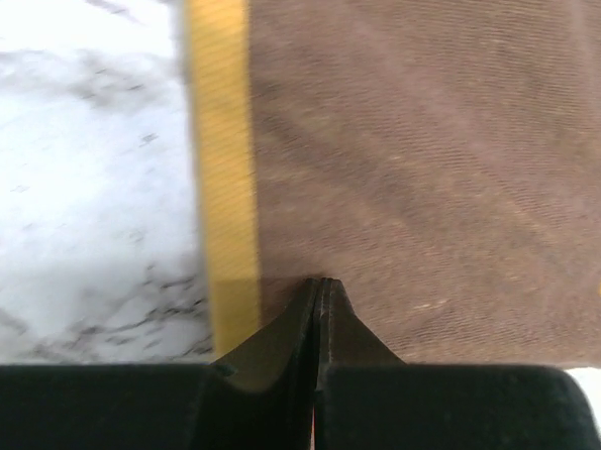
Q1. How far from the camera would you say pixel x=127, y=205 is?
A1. 128 mm

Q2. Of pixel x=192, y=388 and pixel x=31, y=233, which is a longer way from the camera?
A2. Pixel x=31, y=233

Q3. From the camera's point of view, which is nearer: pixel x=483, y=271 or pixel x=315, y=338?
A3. Pixel x=315, y=338

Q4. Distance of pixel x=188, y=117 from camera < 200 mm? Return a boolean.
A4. True

